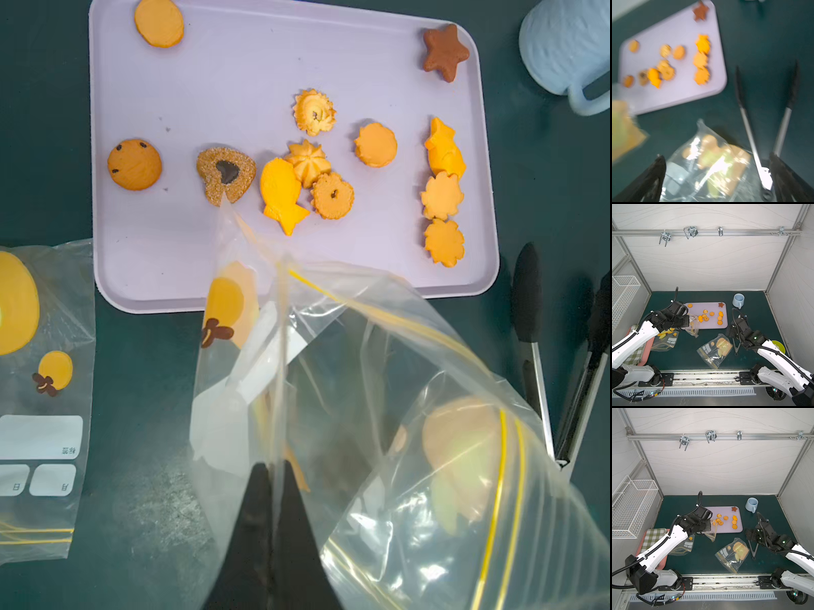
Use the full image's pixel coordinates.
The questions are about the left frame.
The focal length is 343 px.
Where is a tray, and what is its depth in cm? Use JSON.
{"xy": [207, 80], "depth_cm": 30.9}
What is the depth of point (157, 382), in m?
0.282
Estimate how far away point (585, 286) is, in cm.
37.4
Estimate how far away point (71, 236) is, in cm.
27.8
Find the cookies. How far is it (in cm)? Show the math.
Pixel: (332, 196)
Edges: (315, 182), (348, 212)
Apparent span = √((348 − 315)² + (212 − 182)²) = 45 px
Real span ≈ 4.0 cm
Depth = focal length × real span ÷ apparent span = 343 × 4.0 ÷ 45 = 30.5 cm
